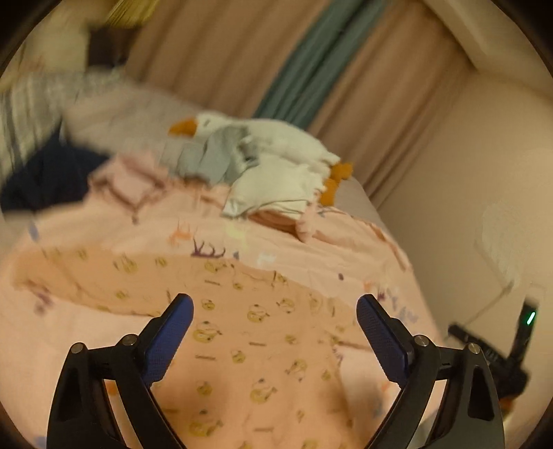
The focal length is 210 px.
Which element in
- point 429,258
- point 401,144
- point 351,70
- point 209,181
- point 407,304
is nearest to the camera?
point 209,181

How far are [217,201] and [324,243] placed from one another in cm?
38.5

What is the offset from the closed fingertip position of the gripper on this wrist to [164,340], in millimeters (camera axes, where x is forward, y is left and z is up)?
(-55, 47, -10)

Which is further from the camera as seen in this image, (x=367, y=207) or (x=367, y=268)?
(x=367, y=207)

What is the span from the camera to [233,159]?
64.4 cm

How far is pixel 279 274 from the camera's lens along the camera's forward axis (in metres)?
0.521

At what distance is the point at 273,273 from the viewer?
52.4 cm

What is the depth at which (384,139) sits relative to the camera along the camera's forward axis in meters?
1.316

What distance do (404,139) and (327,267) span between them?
4.517ft

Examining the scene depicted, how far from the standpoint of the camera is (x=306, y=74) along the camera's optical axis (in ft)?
3.297

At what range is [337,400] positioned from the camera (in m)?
0.320

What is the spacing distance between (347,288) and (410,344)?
591 millimetres

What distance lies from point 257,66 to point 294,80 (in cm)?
24.1

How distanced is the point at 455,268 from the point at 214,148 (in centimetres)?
144.7

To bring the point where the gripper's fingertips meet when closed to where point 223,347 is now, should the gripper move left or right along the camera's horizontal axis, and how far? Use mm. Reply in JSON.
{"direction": "left", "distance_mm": 86}

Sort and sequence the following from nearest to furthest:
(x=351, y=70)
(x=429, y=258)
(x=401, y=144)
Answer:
(x=351, y=70), (x=429, y=258), (x=401, y=144)

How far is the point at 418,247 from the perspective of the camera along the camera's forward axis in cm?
128.4

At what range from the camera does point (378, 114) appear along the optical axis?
3.886ft

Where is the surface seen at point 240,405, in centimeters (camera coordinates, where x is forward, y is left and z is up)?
(25.3, 5.3, -26.1)

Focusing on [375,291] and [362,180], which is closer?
[375,291]

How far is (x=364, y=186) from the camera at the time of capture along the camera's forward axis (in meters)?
1.621

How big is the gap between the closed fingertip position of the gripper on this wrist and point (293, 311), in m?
0.355

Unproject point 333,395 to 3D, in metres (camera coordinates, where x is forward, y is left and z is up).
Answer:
(0.327, -0.117, -0.315)

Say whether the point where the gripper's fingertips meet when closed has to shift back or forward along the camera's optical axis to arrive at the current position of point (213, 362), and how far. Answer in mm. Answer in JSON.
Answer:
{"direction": "forward", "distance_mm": 162}

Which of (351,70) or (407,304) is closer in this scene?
(407,304)

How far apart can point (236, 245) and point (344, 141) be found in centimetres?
119.8

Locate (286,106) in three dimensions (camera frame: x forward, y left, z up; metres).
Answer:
(1.133, -0.073, 0.801)
